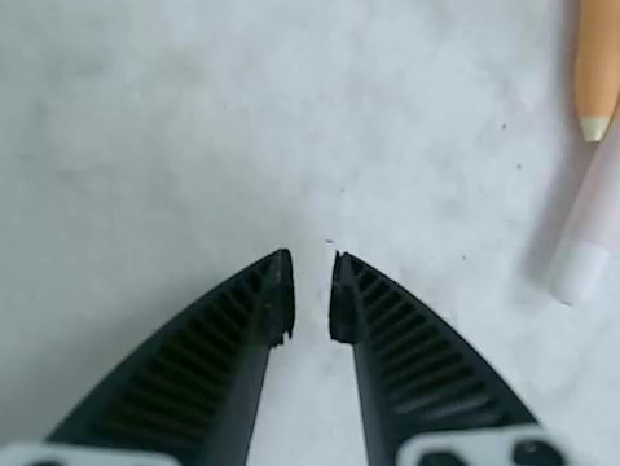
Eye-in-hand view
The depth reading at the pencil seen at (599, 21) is 6.9 in.
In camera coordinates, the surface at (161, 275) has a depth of 6.4 in.
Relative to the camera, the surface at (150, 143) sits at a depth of 6.4 in.
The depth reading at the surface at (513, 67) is 7.0 in.
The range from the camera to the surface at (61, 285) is 6.3 in.
